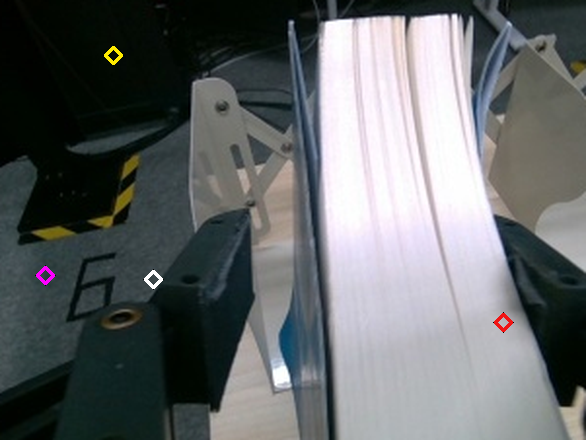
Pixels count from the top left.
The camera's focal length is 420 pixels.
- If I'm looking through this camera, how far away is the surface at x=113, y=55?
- about 1.46 meters
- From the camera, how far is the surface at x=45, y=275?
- about 1.25 meters
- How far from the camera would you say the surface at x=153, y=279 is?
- about 1.19 meters
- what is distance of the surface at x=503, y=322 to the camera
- about 0.07 meters
